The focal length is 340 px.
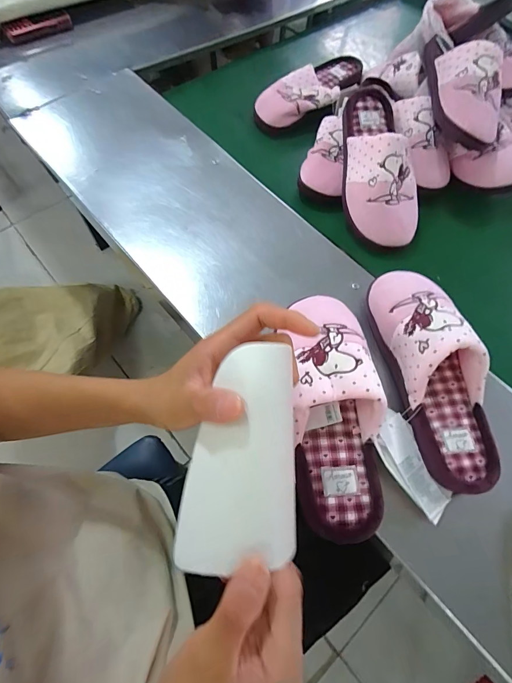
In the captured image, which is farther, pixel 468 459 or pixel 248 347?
pixel 468 459

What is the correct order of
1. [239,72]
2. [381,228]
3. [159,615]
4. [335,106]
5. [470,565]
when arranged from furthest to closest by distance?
[239,72] > [335,106] > [381,228] > [159,615] > [470,565]

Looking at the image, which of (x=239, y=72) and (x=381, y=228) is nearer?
(x=381, y=228)

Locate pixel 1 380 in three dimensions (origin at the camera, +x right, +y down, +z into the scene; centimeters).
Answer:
(-25.2, 3.9, 34.2)

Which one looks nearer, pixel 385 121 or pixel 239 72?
pixel 385 121

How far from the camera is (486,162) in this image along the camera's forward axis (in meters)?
0.532

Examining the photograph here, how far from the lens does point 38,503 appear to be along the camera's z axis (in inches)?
13.44

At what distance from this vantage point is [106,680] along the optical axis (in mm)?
321

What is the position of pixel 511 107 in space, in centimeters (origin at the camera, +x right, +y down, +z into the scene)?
(42.5, -38.9, 57.2)

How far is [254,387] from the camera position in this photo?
220mm

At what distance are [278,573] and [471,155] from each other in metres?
0.641

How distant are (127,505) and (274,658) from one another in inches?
10.85

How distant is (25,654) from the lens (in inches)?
10.71

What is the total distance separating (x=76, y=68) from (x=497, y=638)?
0.998 m

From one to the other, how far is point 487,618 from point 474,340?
25.1 centimetres

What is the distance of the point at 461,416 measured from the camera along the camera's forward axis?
0.365 metres

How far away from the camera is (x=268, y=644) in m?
0.210

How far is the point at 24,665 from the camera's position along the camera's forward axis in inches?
10.52

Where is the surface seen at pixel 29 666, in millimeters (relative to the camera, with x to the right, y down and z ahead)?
(-177, 254, 270)

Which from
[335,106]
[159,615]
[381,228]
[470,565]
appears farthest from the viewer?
[335,106]

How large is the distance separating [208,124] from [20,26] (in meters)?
0.412

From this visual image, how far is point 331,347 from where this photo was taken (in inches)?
14.21

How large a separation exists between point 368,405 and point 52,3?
0.933 metres
